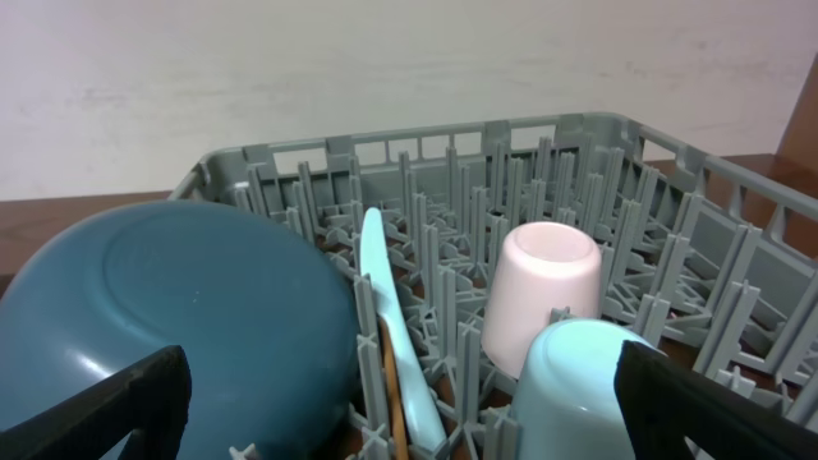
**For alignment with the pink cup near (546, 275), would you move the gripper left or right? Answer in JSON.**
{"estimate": "right"}

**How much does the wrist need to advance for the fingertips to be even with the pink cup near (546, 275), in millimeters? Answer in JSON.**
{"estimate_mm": 128}

